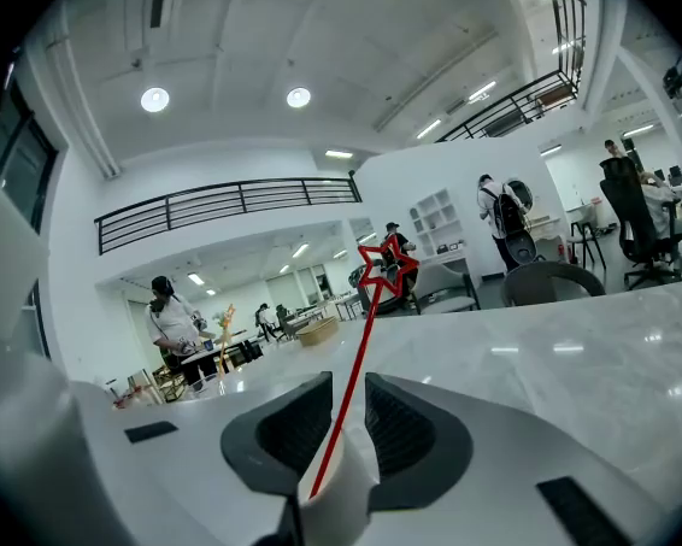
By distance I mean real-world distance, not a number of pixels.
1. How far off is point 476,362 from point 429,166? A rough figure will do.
3.9 m.
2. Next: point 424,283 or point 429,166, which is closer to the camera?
Point 424,283.
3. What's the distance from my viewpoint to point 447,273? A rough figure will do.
1.5 m.
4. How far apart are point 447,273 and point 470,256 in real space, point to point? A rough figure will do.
1.9 m.
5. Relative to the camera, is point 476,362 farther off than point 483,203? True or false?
False.
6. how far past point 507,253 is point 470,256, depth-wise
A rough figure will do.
1.1 m.
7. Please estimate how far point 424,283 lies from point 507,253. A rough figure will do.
1.3 m.
